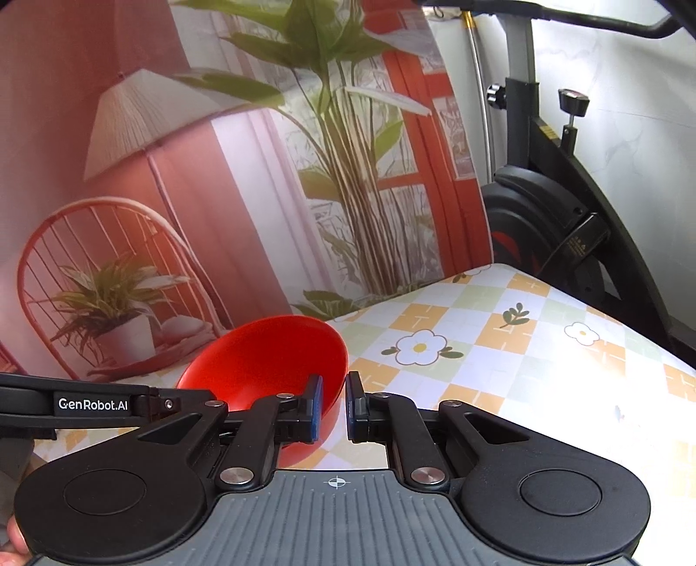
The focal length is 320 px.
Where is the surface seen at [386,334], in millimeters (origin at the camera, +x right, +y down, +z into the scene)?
(64, 37, 383)

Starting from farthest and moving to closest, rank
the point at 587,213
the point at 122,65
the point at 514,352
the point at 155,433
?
the point at 587,213
the point at 122,65
the point at 514,352
the point at 155,433

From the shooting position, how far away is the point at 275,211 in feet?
1.640

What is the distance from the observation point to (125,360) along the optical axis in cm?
56.5

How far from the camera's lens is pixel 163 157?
16.11 inches

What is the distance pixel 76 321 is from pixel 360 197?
1.937 ft

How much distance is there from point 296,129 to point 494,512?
509mm

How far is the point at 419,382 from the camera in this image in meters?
0.302

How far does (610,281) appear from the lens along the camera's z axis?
16.37 inches

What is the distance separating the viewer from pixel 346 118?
44.4 centimetres

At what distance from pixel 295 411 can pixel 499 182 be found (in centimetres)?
66.1

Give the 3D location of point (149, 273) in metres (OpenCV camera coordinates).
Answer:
(-0.317, -0.051, 0.498)

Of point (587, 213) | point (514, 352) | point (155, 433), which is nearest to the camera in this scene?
point (155, 433)

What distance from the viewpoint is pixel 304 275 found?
55.8 cm

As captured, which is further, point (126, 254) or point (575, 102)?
point (126, 254)

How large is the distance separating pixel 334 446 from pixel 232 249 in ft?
1.201

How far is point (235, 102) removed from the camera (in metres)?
0.402

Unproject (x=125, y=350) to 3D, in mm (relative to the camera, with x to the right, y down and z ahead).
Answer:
(-420, 95, 557)

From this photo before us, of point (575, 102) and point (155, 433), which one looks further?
point (575, 102)

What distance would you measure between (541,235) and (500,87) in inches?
11.70

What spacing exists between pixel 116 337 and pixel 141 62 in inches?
19.81

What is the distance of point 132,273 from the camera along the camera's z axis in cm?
48.9

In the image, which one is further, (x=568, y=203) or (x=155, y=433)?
(x=568, y=203)
